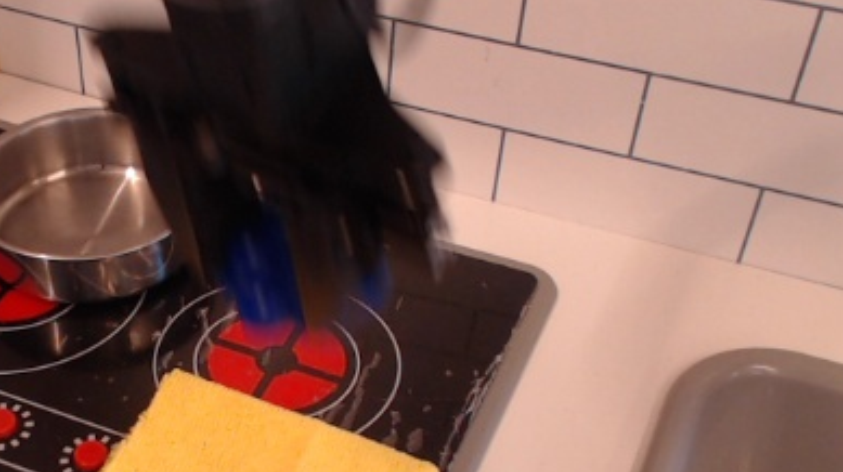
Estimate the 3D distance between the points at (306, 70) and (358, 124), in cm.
1.8
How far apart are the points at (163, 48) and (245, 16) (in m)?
0.05
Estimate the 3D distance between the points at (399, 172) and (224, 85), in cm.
4.6
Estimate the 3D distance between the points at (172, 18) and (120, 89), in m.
0.06
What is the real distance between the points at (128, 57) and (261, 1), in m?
0.07
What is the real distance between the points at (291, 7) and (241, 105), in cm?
2.8
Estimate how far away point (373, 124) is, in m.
0.31
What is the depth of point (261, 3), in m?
0.28
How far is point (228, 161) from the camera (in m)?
0.34
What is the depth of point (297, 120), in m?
0.31
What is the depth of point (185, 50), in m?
0.31
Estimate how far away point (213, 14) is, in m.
0.29
